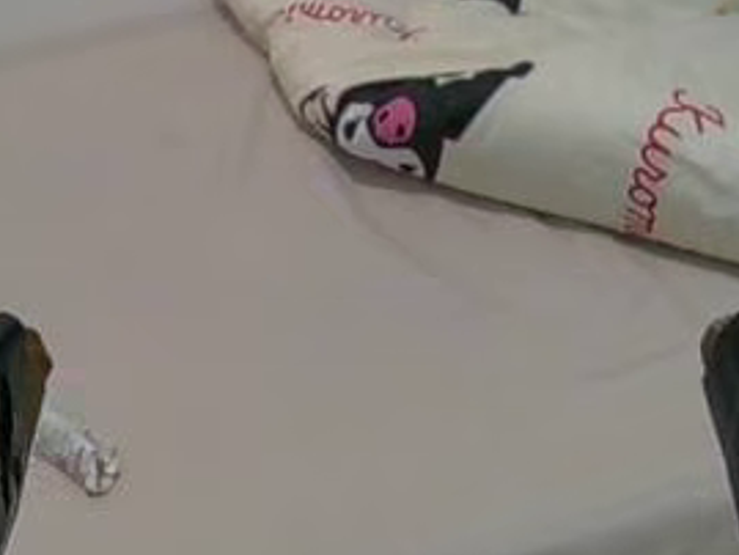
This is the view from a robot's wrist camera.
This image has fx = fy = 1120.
The camera sees the point at x=641, y=366 at a depth of 73 cm.
Measured from the camera, the point at x=495, y=517 is 63 cm away.
The point at x=234, y=78 has a depth from the camera of 112 cm.
Along the camera's viewing axis, the point at x=402, y=295 is 81 cm out.
As the crow flies, the point at x=495, y=517 to the point at x=234, y=78 is 62 cm.
The point at x=476, y=506 sits 64 cm from the camera.
